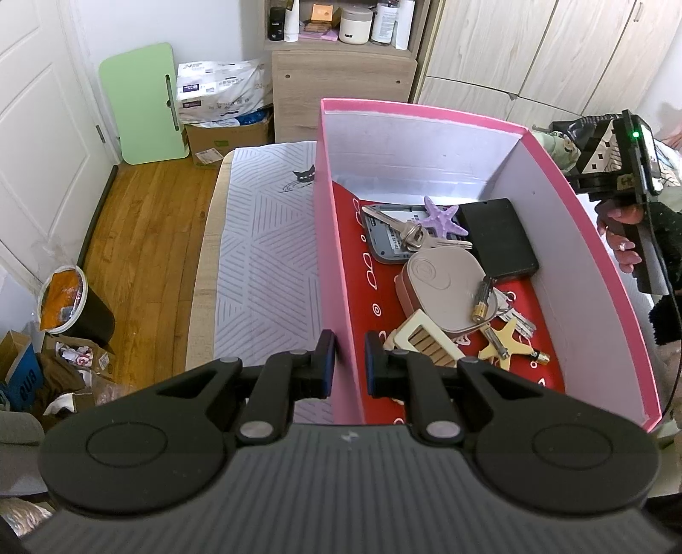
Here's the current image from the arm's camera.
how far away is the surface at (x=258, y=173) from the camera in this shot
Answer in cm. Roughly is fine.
Roughly 34 cm.
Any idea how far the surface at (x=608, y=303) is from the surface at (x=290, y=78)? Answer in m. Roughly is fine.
Roughly 1.03 m.
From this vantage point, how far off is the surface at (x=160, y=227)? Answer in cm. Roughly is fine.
Roughly 115 cm.
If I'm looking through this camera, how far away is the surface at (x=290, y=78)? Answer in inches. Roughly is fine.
Roughly 35 in.
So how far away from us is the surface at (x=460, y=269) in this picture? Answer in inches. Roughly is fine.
Roughly 10 in.
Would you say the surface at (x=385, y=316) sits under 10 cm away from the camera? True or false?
False.
